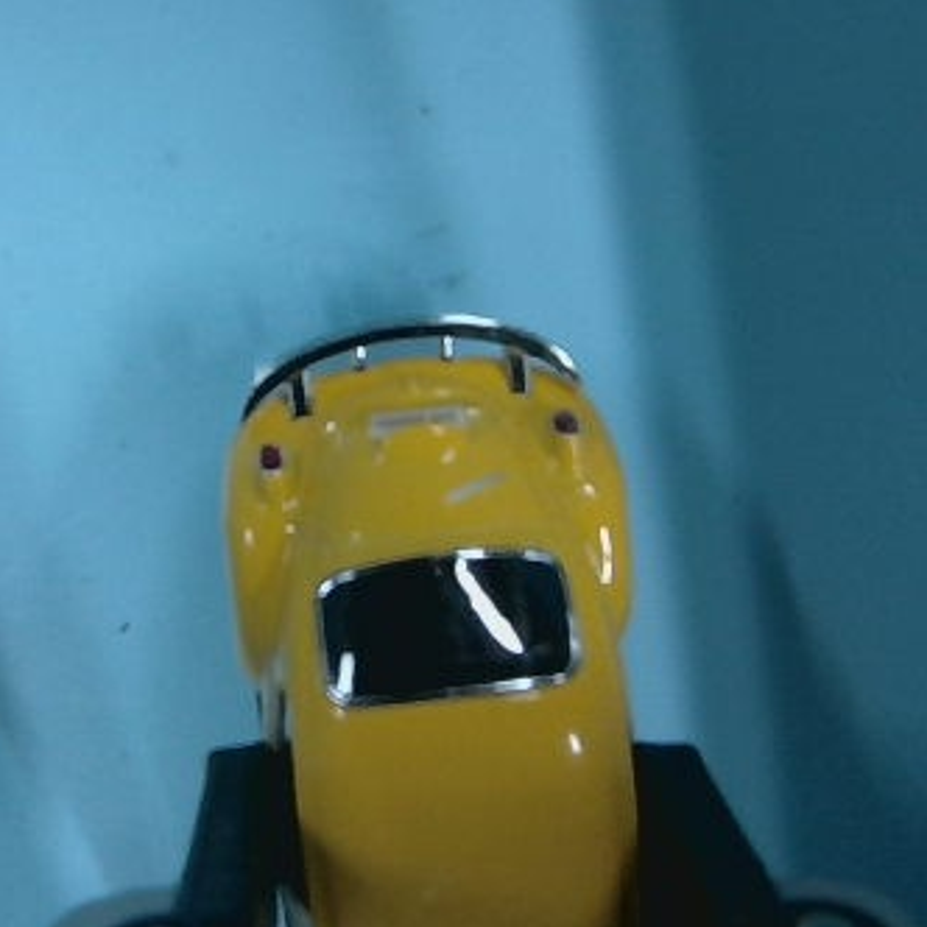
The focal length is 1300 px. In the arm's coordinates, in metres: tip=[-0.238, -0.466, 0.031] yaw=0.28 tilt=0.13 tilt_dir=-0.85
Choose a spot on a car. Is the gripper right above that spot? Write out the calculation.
Car: at (434, 716)
Spot straight below the gripper: (450, 822)
Gap right in the picture ≈ -0.004 m
Gap up in the picture ≈ 0.025 m
Picture right, in the arm's axes = (cos(yaw), sin(yaw)) = (cos(0.28), sin(0.28)) = (0.961, 0.276)
Picture up, in the arm's axes = (-sin(yaw), cos(yaw)) = (-0.276, 0.961)
Move = gap right × picture right + gap up × picture up = -0.004 × (0.961, 0.276) + 0.025 × (-0.276, 0.961) = (-0.011, 0.023) m
Target = tip + move = (-0.238, -0.466) + (-0.011, 0.023) = (-0.249, -0.443) m
Distance to move = √((-0.011)² + 0.023²) = 0.025 m
Lined up (within 0.02 m)? 0.025 ≥ 0.02, so no
